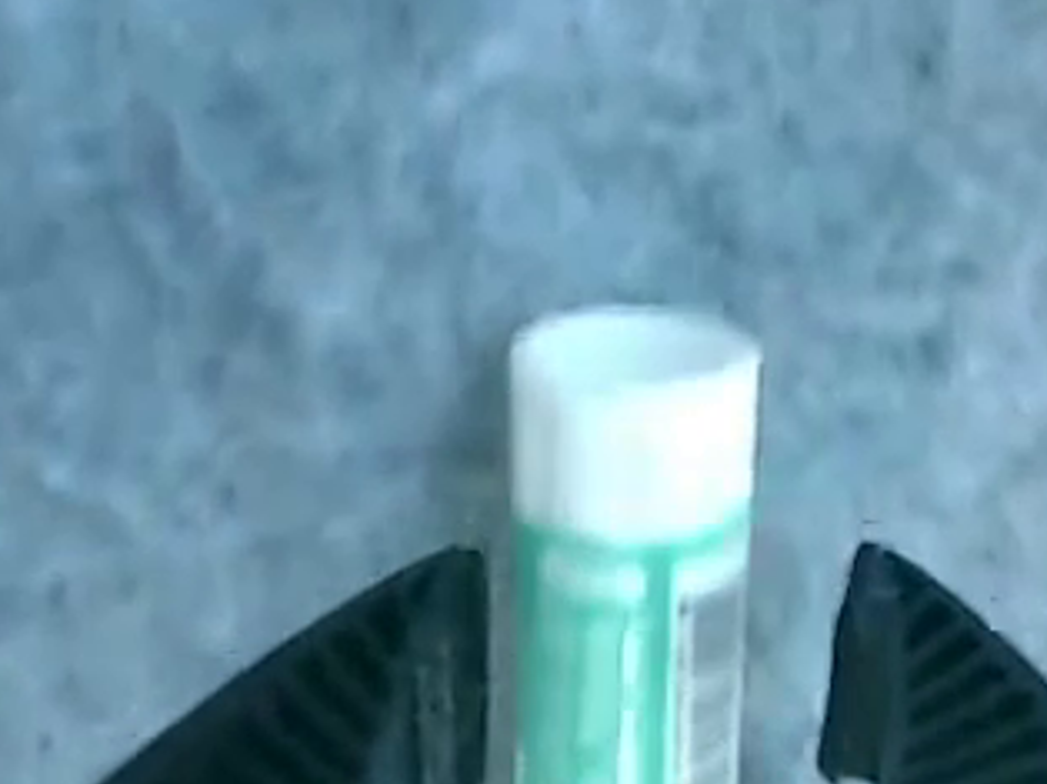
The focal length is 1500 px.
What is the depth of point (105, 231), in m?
0.13
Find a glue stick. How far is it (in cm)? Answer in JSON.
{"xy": [631, 478], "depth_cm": 11.1}
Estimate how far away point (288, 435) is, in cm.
13.6
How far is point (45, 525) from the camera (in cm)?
13.9
